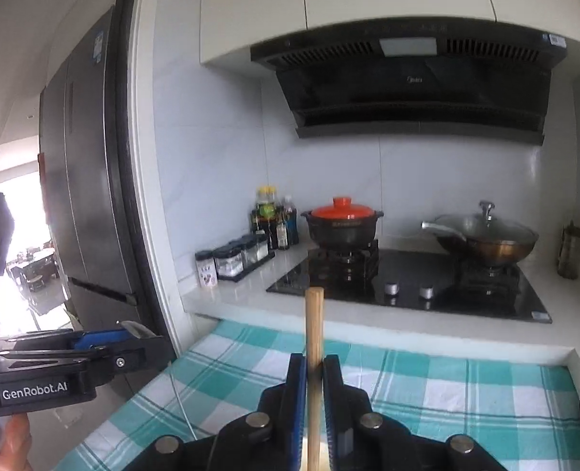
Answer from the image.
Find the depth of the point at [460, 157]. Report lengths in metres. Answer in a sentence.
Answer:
Seen from the camera, the point at [460, 157] lies at a depth of 0.902 m.
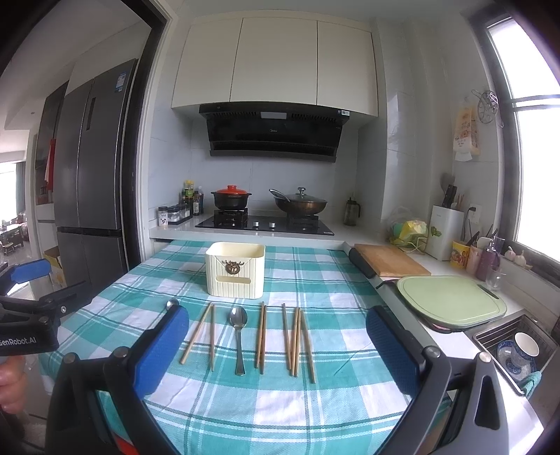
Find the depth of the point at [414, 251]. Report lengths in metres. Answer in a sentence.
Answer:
Seen from the camera, the point at [414, 251] lies at a depth of 0.896 m.
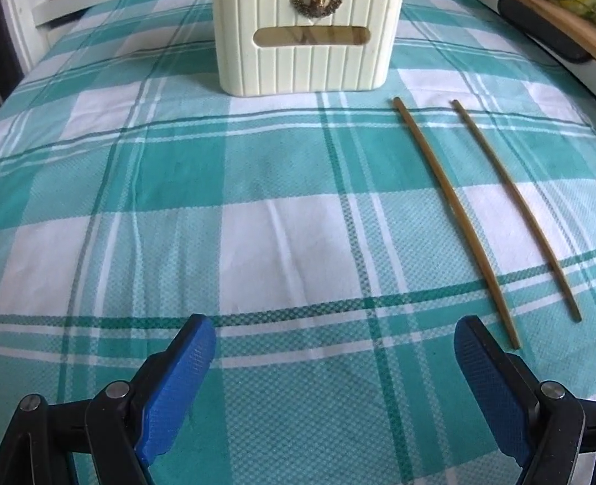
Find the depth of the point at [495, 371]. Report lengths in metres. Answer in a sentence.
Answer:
Seen from the camera, the point at [495, 371] lies at a depth of 0.077 m.
